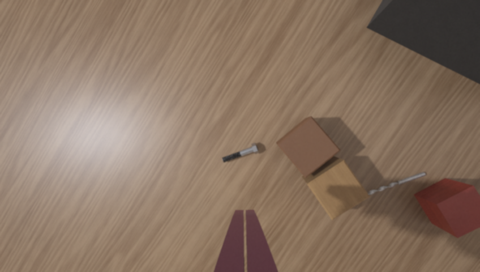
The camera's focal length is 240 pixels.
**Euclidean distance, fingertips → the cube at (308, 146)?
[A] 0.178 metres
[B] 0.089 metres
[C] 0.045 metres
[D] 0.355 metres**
[B]

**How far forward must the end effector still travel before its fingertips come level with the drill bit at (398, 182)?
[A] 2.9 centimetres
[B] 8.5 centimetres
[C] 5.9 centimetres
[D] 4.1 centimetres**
[B]

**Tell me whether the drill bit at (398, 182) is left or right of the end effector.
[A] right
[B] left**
[A]

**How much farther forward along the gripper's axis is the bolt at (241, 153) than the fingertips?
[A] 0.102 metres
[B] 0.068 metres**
[A]

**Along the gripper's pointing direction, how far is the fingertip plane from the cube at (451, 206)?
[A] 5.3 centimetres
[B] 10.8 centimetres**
[A]

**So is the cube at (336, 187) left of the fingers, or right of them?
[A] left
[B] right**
[B]

